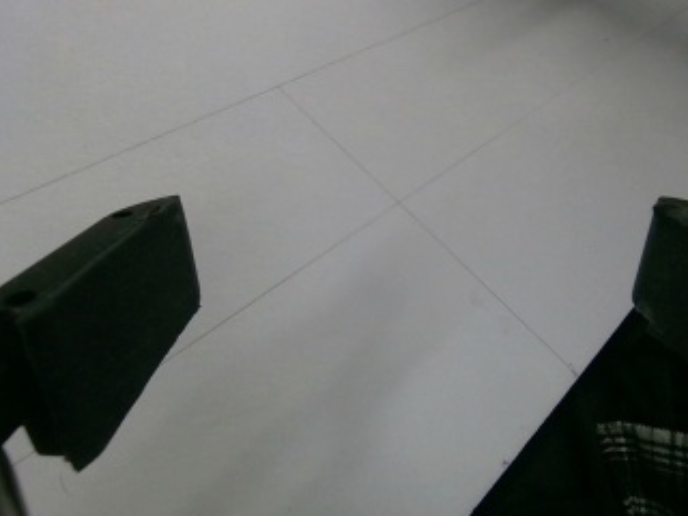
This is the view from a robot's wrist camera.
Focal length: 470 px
Prompt: I'd like the distance from the camera to the surface at (336, 319). (Unit: mm)
Response: 185 mm

Prompt: Is it the surface at (502, 411) or the surface at (170, 480) that's farther from the camera?
Response: the surface at (502, 411)

Prompt: How far is the surface at (56, 24) from me, looking through this camera (mm)?
Response: 248 mm

